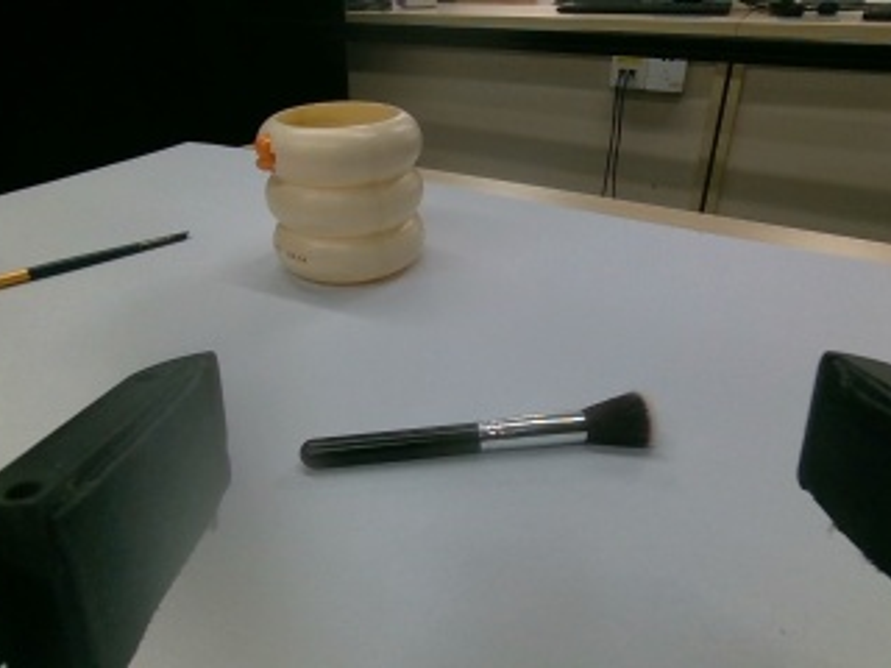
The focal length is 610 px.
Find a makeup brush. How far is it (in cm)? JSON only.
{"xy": [613, 424], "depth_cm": 25.5}
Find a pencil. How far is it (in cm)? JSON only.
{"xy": [84, 260], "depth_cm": 42.1}
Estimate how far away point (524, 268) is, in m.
0.410
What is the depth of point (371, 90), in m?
1.796
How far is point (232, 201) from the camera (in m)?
0.534
